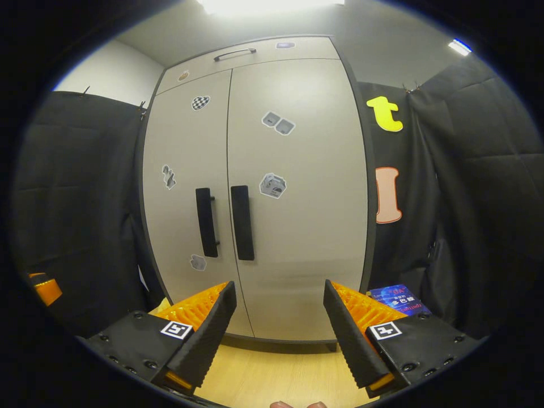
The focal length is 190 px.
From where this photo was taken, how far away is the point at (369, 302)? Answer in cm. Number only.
9.6
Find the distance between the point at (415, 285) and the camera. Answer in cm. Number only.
68.7
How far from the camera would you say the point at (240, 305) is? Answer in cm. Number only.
37.3
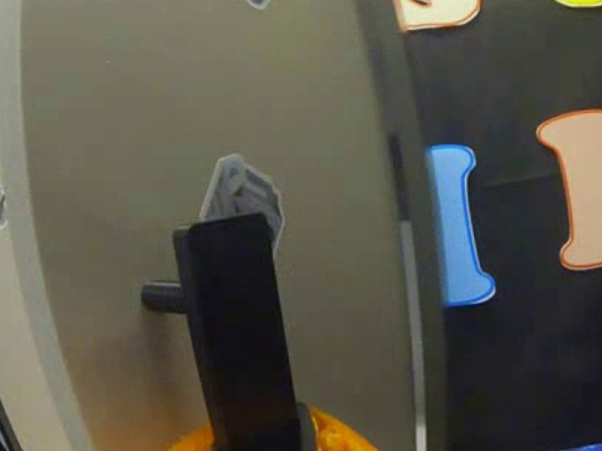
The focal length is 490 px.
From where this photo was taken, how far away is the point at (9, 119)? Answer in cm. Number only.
10.9
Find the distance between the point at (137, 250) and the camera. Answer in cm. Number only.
13.7
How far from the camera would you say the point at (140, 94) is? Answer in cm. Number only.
14.1
